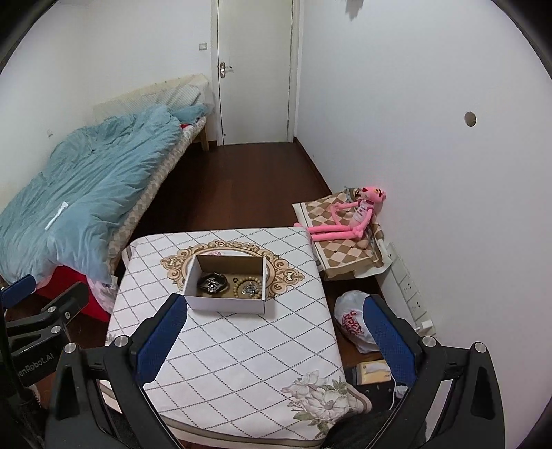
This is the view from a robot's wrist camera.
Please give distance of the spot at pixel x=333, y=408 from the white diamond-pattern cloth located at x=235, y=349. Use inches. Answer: 9.7
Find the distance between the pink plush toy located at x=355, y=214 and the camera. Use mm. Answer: 953
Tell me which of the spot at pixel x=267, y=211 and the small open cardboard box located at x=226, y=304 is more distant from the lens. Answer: spot at pixel x=267, y=211
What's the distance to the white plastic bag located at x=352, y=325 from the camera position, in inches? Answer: 28.3
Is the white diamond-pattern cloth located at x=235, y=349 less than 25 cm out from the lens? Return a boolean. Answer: false
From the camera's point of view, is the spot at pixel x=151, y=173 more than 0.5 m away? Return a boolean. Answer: true
